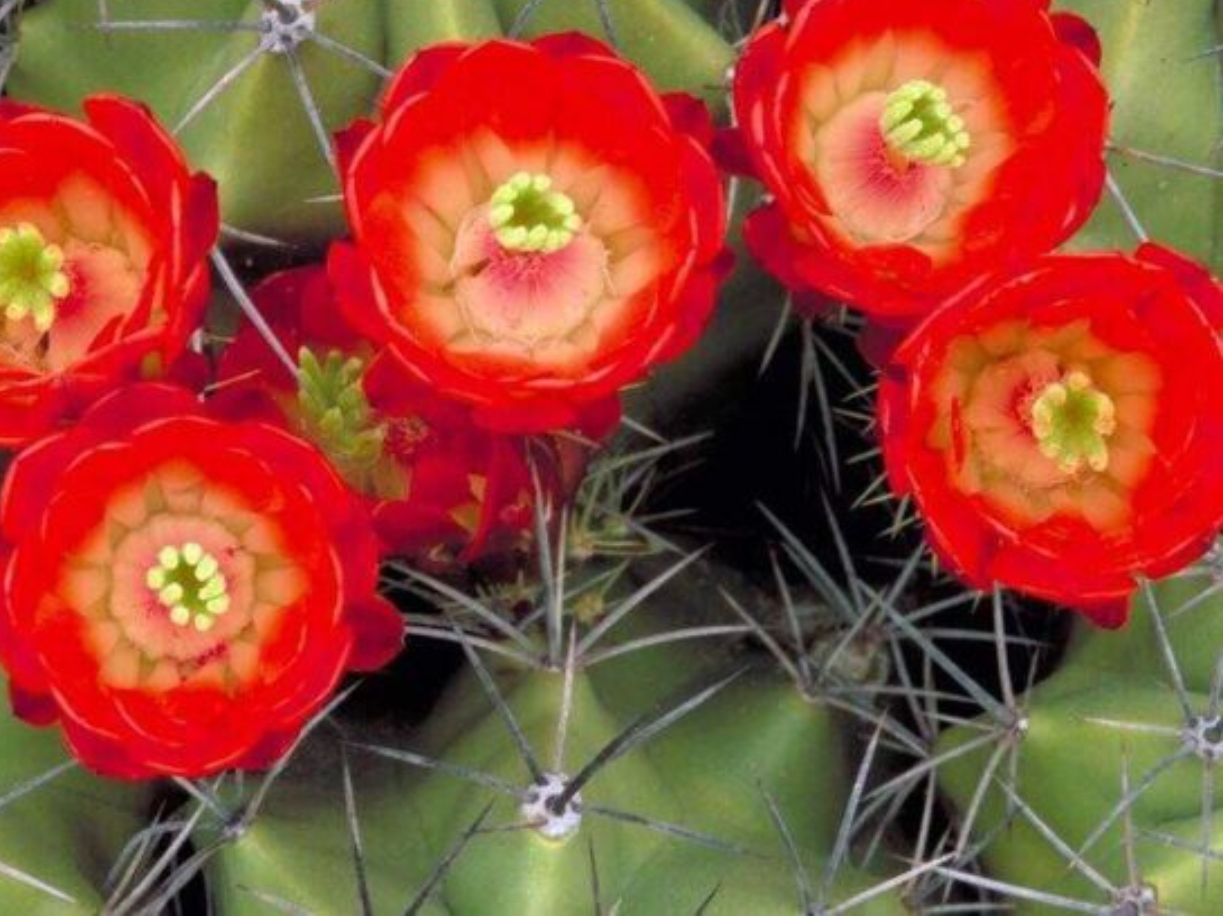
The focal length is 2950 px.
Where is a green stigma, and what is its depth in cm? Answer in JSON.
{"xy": [339, 411], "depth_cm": 32.9}
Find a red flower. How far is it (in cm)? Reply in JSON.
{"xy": [178, 587], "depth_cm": 32.2}
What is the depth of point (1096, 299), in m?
0.321
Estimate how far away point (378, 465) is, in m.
0.341
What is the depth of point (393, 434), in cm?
33.7
